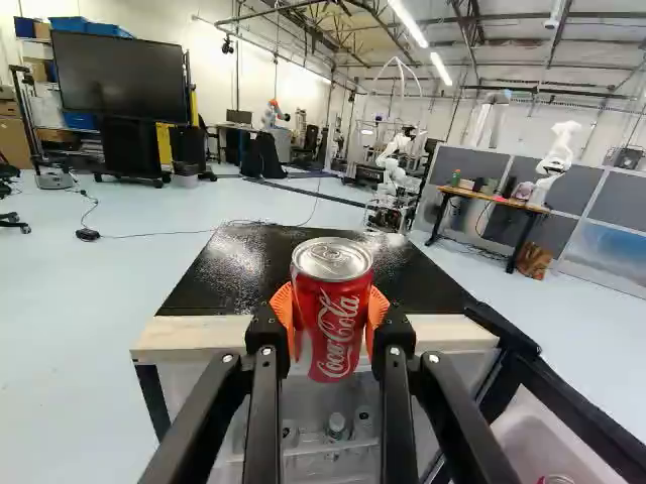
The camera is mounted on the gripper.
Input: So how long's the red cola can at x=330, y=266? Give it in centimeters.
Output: 11.1
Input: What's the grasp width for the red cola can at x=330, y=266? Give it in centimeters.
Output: 4.9
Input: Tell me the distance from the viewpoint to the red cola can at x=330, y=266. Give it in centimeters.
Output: 16.4
